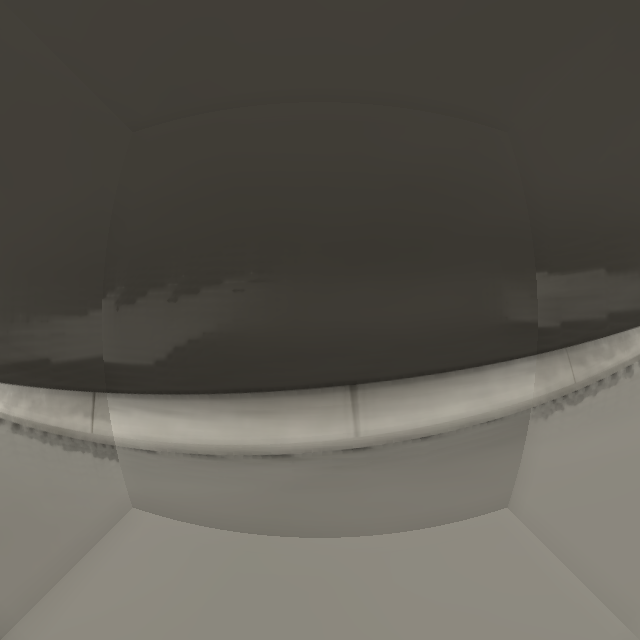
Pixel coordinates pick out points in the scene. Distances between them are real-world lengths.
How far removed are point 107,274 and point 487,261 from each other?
10.22 inches

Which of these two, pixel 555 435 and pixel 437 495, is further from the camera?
pixel 555 435

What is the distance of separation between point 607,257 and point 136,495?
1.251 ft

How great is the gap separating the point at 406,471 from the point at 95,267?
8.42 inches

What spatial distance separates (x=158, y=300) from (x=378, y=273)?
157 millimetres

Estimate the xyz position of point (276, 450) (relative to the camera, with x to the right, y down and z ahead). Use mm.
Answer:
(-79, 237, 462)

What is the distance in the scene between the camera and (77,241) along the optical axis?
0.110m

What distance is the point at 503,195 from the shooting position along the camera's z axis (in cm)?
11.4

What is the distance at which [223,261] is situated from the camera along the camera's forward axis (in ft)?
0.494

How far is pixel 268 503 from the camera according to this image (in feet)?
0.257

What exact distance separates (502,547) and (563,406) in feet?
1.043

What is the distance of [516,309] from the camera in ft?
0.841

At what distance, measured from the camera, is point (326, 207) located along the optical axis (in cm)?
12.2

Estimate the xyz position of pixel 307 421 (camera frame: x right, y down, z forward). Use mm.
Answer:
(-23, 186, 485)

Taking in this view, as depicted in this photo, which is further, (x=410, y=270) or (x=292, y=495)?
(x=410, y=270)

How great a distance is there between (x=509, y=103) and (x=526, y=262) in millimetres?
142

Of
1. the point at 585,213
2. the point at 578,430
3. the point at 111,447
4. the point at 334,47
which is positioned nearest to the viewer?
the point at 334,47

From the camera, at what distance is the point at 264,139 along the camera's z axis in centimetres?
8.6

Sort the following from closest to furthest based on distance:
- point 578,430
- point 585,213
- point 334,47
1. point 334,47
2. point 578,430
3. point 585,213

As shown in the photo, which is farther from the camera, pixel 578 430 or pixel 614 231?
pixel 614 231

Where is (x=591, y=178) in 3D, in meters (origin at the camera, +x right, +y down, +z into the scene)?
(0.159, -0.083, 0.090)

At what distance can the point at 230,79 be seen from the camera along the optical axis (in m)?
0.062

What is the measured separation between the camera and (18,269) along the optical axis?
111mm
